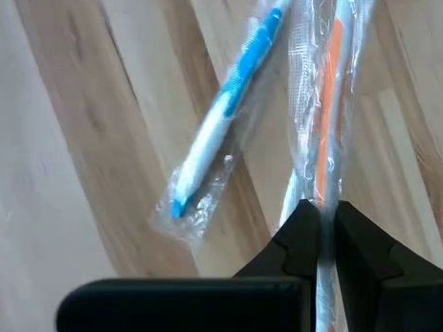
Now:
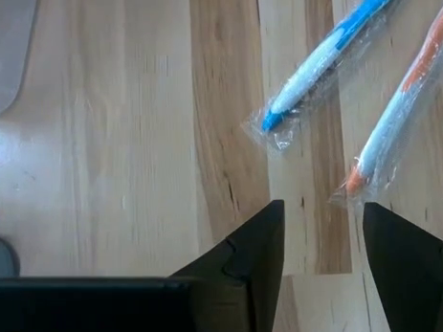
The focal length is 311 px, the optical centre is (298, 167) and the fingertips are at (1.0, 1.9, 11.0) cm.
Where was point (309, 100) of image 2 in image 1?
[214, 175]
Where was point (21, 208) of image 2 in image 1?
out of view
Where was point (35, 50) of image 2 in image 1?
out of view
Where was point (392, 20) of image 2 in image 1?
[280, 67]
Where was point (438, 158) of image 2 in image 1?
[361, 204]
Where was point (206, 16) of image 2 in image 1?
[73, 106]
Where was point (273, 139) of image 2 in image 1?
[188, 224]
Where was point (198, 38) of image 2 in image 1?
[71, 132]
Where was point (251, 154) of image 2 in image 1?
[170, 245]
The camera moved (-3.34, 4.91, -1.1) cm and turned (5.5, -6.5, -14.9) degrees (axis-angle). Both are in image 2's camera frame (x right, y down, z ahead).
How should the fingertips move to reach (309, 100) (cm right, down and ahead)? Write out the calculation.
In image 1: (214, 175)
Lens distortion: small
With the camera's turn undone = (214, 175) rotated by (-5.5, 6.5, 14.9) degrees = (247, 187)
Disparity in y = 187 - 100 = 87 px
Pixels from centre = 187 - 167 = 20 px
Depth = (focal length * move down - pixels from centre * move ahead) / disparity = (311 * 4.91 - 20 * (-1.1)) / 87 = (1527.01 - (-22)) / 87 = 1549.01 / 87 = 17.8 cm
Right of the camera = (x - centre x) * depth / focal length = (309 - 298) * 17.8 / 311 = 0.6 cm
Down from the camera = (y - centre y) * depth / focal length = (100 - 167) * 17.8 / 311 = -3.8 cm
Offset = (right, down, depth) - fingertips = (0.6, -3.8, 17.8) - (1.0, 1.9, 11.0) = (-0.4, -5.7, 6.8) cm
Is that point where the fingertips would close? no
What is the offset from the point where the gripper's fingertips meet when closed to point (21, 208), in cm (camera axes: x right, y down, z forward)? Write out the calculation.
In image 1: out of view, so can't triangulate
Depth by eye: about 19.1 cm
Right of the camera: about -17.2 cm
Down from the camera: about 2.5 cm
Offset = (right, down, depth) - fingertips = (-17.2, 2.5, 19.1) - (1.0, 1.9, 11.0) = (-18.2, 0.6, 8.1) cm
Is that point where the fingertips would close? no
